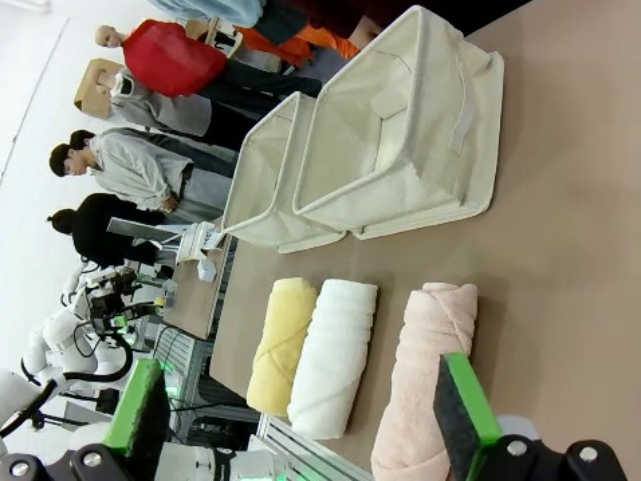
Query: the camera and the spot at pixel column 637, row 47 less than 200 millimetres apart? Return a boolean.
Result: False
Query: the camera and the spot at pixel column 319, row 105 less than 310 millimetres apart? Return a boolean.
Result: False
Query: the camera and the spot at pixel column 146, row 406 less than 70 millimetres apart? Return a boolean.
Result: False
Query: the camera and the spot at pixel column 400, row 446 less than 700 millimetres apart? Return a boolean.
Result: True
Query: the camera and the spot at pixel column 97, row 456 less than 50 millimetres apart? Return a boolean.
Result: False
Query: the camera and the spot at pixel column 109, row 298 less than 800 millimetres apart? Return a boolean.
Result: False
